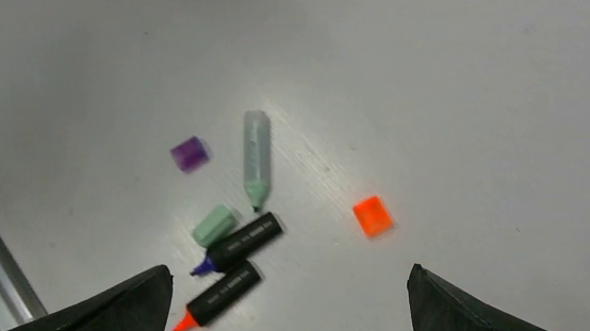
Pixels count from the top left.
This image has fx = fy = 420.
When pixel columns are numbered from the left, which object has the smaller column index, the orange cap at <371, 212> or the pale green cap at <219, 222>?
Answer: the pale green cap
Suppose the orange cap at <371, 212> is dragged straight away from the purple cap at <191, 153>. Which way does it move in the camera's view, left or right?
Answer: right
Is a small leftward camera yaw a good way to centre the purple cap at <191, 153>?
Answer: yes
